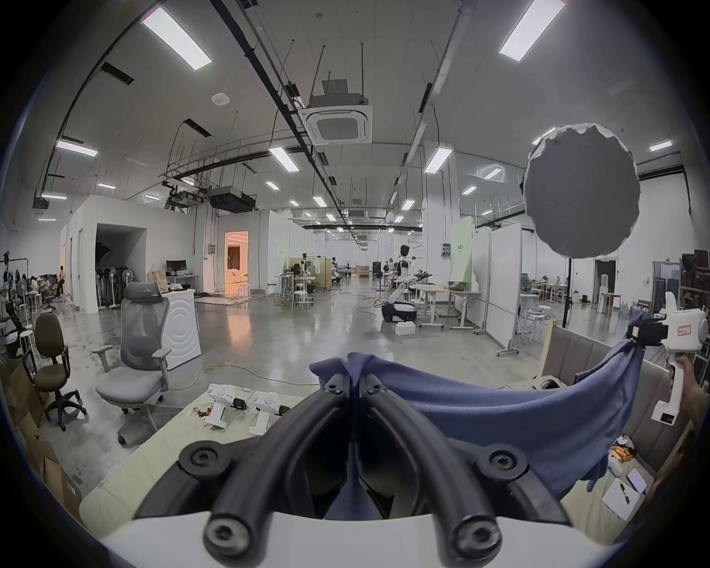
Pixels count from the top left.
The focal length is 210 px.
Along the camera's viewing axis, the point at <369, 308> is 5.43 metres out.
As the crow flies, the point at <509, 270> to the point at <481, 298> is 1.09 metres.
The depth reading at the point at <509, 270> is 2.46 metres.
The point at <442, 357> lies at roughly 2.50 metres from the camera.
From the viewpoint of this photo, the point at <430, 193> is 5.82 metres away.
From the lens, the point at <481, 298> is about 3.44 metres away.
